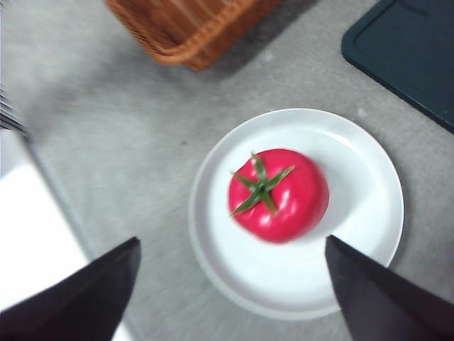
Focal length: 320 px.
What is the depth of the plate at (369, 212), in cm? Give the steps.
True size: about 19.1 cm
Edges: (212, 283), (375, 140)
Apparent size = sqrt((375 - 212)^2 + (283 - 140)^2) = 217 px
Depth = focal length * true size / apparent size = 320 * 19.1 / 217 = 28.2 cm
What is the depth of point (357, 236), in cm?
27.1
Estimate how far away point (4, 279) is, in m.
0.376
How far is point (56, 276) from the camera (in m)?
0.355
